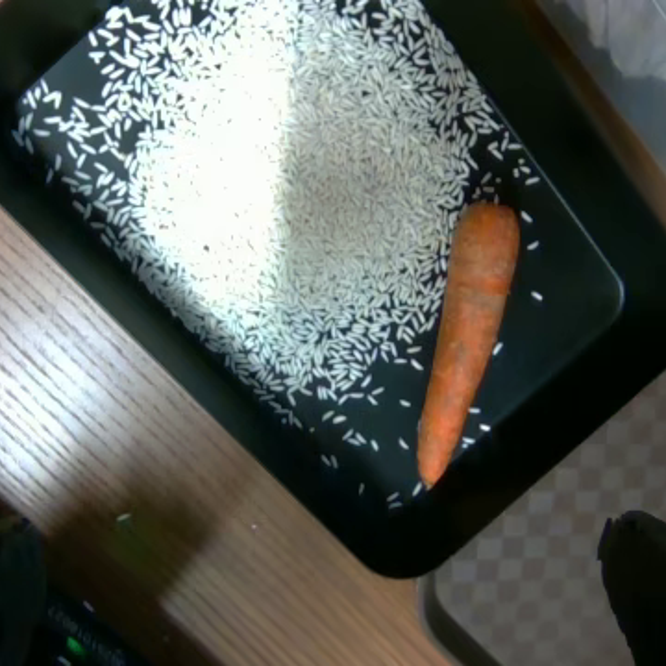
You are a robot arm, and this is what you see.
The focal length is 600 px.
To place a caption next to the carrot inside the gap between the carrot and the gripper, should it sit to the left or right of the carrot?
left
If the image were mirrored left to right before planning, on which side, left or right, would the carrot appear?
left
